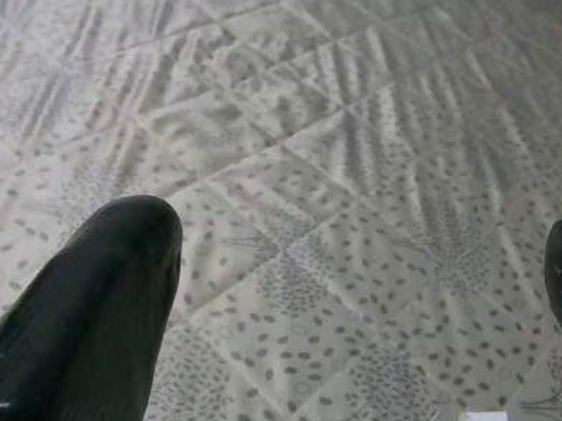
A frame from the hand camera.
Order the spot at pixel (301, 136) and the spot at pixel (174, 414) by distance to the camera: which is closest?
The spot at pixel (174, 414).
Identify the one closer to the camera: the spot at pixel (400, 415) or the spot at pixel (70, 159).
The spot at pixel (400, 415).
What's the depth to the spot at pixel (506, 131)?
~65.2 cm.
At what distance from the camera does the spot at pixel (440, 374) appear?
~42.2 cm.
Report the depth value at the spot at pixel (112, 297).
~7.4 cm.
Can you measure the spot at pixel (301, 136) to the spot at pixel (400, 415)?
~28.5 cm.
Please compute the straight-line distance between the spot at pixel (440, 374) and the spot at pixel (112, 297).
~39.1 cm.
